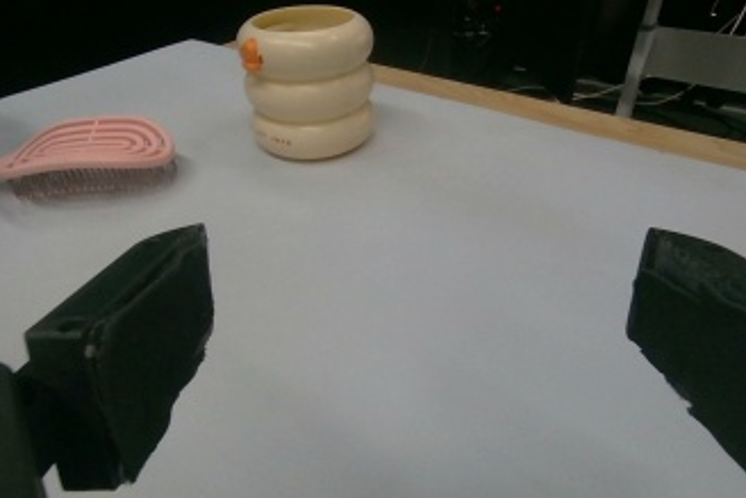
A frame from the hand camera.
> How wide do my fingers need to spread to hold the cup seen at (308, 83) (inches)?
around 3.7 inches
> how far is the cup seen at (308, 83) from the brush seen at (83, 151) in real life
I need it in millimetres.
around 167 millimetres
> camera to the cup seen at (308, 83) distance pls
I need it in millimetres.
around 353 millimetres
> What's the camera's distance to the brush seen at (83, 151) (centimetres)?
around 35.0 centimetres
